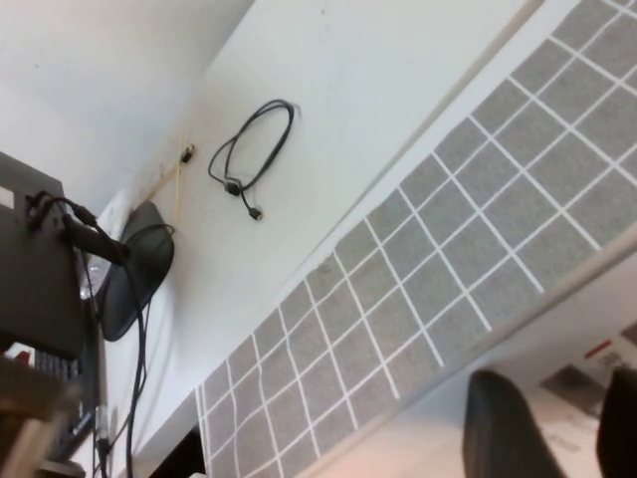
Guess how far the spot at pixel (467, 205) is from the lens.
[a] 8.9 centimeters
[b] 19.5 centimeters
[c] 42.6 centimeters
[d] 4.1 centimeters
c
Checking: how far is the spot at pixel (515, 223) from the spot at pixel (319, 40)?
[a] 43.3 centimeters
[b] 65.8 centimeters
a
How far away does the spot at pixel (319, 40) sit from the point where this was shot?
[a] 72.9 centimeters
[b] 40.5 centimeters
a
